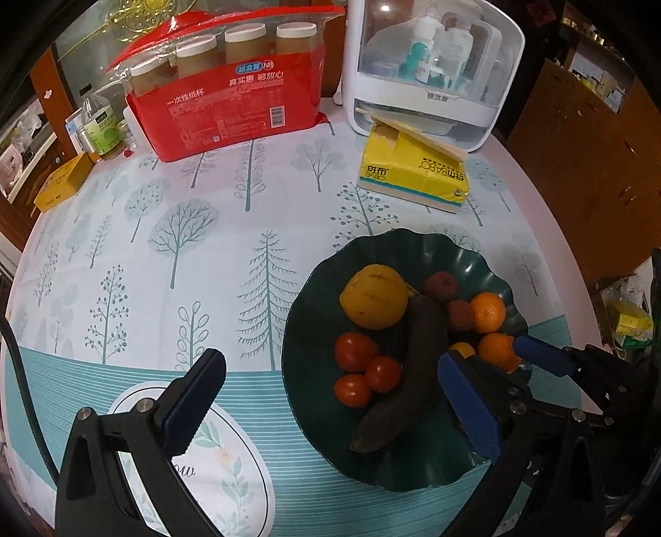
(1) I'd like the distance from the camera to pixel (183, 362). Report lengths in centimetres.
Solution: 20.2 centimetres
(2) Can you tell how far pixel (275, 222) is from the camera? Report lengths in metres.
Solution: 0.273 metres
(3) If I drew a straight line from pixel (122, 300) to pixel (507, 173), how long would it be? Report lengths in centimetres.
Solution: 62.7 centimetres
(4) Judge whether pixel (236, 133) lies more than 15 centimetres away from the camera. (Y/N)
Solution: Y
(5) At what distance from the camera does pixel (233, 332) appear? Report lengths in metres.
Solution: 0.218 metres
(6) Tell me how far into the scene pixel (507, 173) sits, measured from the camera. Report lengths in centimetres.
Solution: 35.5 centimetres
